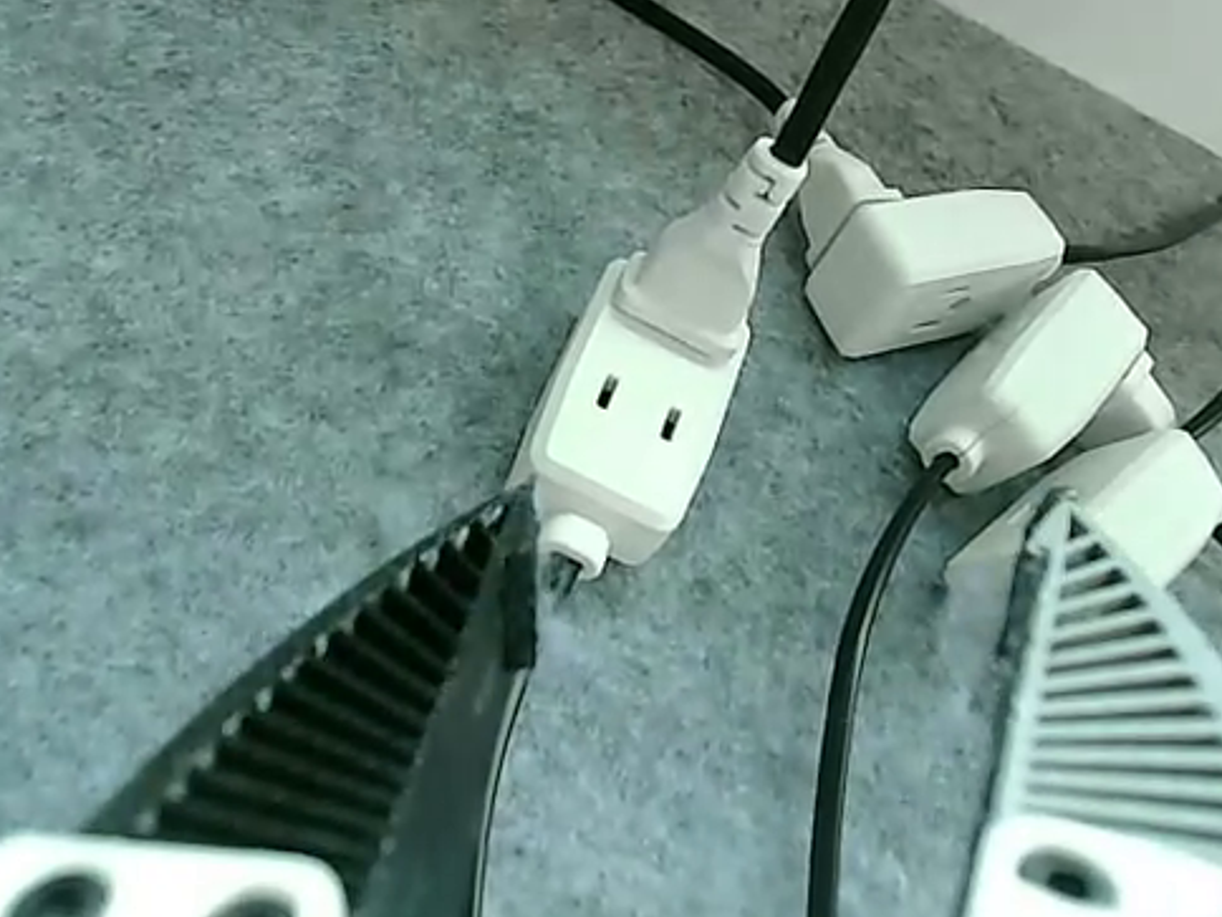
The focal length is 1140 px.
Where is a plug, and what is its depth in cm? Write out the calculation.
Position in the image: (1036, 382)
Endpoints: (983, 339), (1078, 434)
Apparent size = √((1078 - 983)² + (434 - 339)²) = 134 px
Physical size ≈ 2.5 cm
Depth = focal length × physical size / apparent size = 1140 × 2.5 / 134 = 21.3 cm
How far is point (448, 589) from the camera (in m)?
0.11
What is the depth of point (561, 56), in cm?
26.0
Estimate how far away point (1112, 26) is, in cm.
31.7
